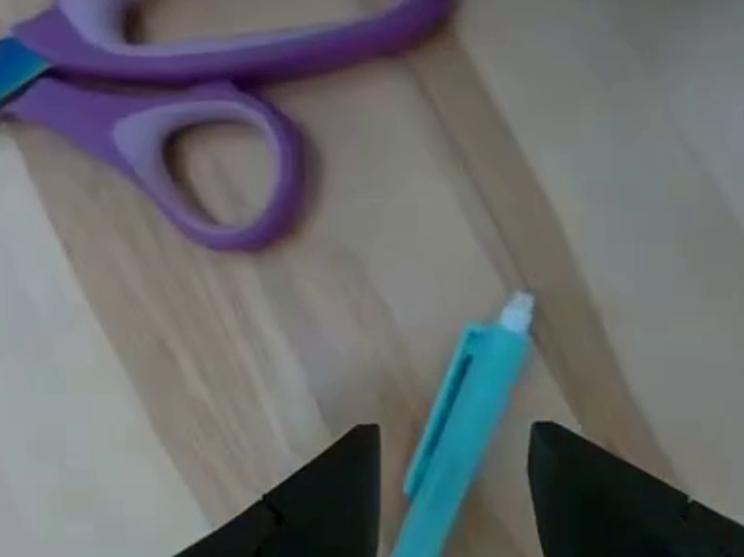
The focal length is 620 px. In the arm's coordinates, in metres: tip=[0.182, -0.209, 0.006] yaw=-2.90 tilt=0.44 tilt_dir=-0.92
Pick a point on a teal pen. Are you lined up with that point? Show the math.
Teal pen: at (447, 446)
Spot straight below the gripper: (468, 445)
Error right in the picture ≈ -0.004 m
Error up in the picture ≈ -0.001 m
Picture right, in the arm's axes = (cos(yaw), sin(yaw)) = (cos(-2.90), sin(-2.90)) = (-0.971, -0.239)
Picture up, in the arm's axes = (-sin(yaw), cos(yaw)) = (0.239, -0.971)
Move = error right * picture right + error up * picture up = -0.004 * (-0.971, -0.239) + (-0.001) * (0.239, -0.971) = (0.004, 0.002) m
Goal = tip + move = (0.182, -0.209) + (0.004, 0.002) = (0.186, -0.207) m
Length of the move = sqrt(0.004^2 + 0.002^2) = 0.004 m
Lined up (within 0.02 m)? 0.004 < 0.02, so yes
